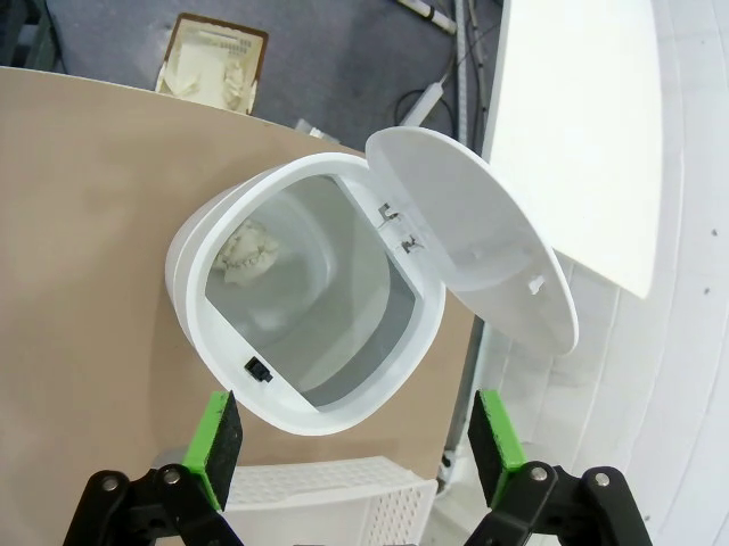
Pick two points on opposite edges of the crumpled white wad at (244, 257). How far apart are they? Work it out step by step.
True size: about 4.8 cm
Edges: (224, 279), (267, 233)
Size in pixels = sqrt((267 - 224)^2 + (279 - 233)^2) = 63 px
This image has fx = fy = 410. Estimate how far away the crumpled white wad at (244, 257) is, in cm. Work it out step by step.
Depth = focal length * true size / size in pixels = 410 * 4.8 / 63 = 31.2 cm
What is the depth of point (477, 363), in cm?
168.1
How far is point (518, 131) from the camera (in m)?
0.459
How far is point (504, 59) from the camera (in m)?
0.436
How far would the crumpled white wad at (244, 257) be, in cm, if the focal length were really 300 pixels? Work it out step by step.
Depth = focal length * true size / size in pixels = 300 * 4.8 / 63 = 22.9 cm
